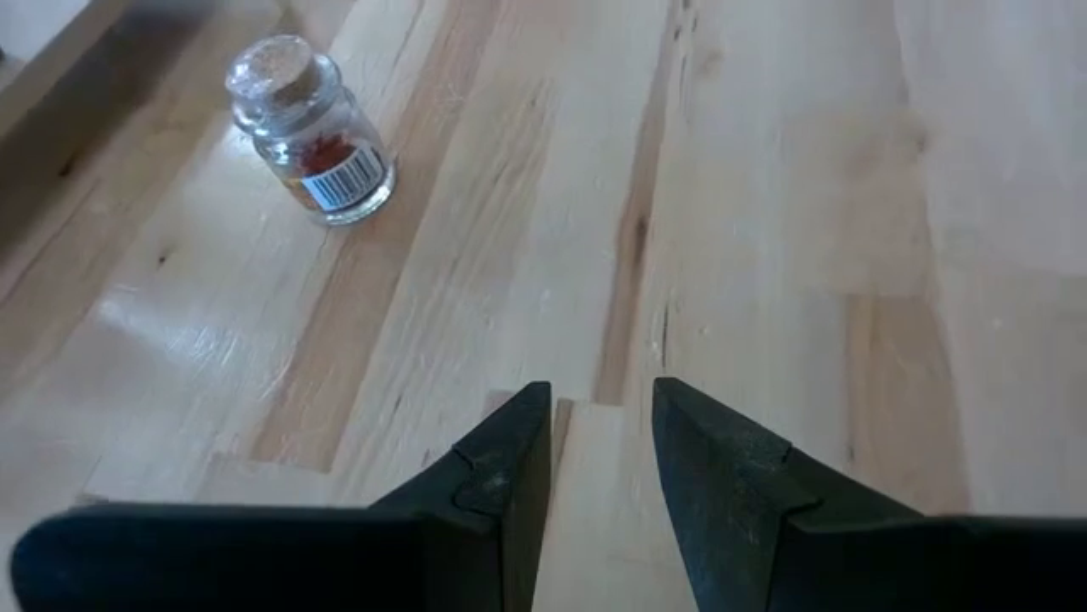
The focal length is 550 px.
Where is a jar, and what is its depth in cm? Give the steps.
Position in the image: (318, 145)
Edge pixels: (267, 162), (354, 97)
Apparent span = √((354 − 267)² + (162 − 97)²) = 109 px
Real span ≈ 3.9 cm
Depth = focal length × real span ÷ apparent span = 550 × 3.9 ÷ 109 = 19.7 cm
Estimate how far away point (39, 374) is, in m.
0.209
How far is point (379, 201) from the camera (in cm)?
21.9
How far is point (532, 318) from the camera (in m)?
0.186
